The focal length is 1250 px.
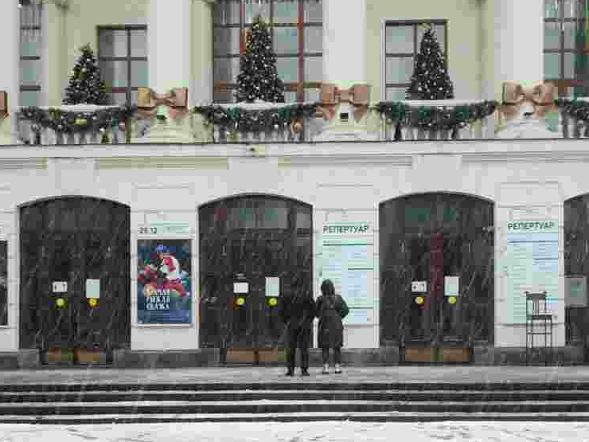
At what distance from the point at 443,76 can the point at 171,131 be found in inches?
243

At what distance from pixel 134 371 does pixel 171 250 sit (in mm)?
2906

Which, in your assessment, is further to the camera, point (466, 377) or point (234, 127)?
point (234, 127)

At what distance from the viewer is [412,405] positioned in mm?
20829

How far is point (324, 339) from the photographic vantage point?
24.2 m

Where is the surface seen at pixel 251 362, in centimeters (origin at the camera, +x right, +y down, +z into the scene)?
(-93, 311, 2741)

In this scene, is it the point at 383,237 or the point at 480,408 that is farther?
the point at 383,237

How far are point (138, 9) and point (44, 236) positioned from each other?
20.2ft

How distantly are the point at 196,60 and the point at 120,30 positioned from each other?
7.33 ft

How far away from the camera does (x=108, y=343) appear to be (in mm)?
27638

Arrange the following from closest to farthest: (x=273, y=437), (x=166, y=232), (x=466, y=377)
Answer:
1. (x=273, y=437)
2. (x=466, y=377)
3. (x=166, y=232)

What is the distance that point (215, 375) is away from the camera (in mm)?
24437

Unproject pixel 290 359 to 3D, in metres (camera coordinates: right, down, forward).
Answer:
(-0.07, 2.67, 24.11)

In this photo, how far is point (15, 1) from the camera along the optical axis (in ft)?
92.3

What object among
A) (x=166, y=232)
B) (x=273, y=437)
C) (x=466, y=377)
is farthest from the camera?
(x=166, y=232)

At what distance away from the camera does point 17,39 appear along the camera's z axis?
2828cm

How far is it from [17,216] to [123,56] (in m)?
5.06

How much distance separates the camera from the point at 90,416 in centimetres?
2069

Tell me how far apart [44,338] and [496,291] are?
9.99 m

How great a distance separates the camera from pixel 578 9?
29.7 metres

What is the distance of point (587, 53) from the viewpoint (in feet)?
97.1

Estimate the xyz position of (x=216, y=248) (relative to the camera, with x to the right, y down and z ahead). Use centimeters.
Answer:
(-173, 60, 2760)

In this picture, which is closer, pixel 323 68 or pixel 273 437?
pixel 273 437
